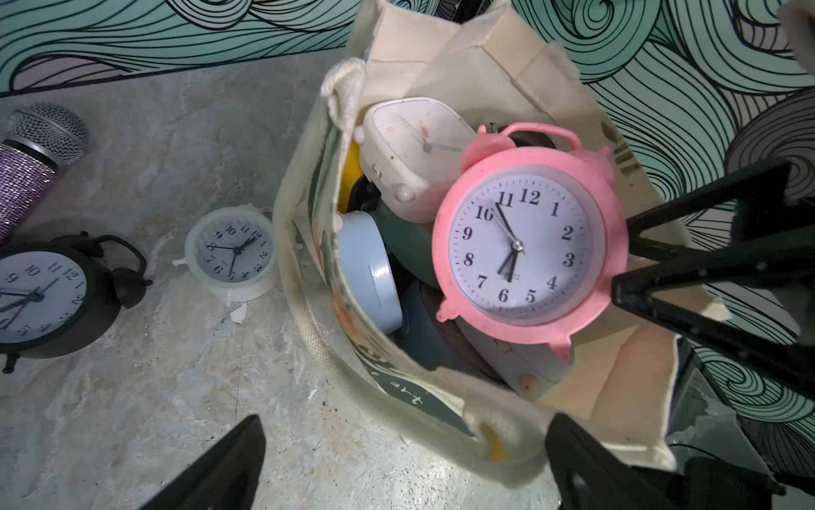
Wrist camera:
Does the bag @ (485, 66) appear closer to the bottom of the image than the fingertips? No
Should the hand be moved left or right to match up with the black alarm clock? Left
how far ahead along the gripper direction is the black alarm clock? Roughly 13.9 cm
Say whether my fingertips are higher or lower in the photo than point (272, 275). Lower
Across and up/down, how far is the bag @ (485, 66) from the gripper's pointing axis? Right by 6.6 cm, up by 11.4 cm
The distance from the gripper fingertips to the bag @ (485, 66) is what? Roughly 24.1 cm
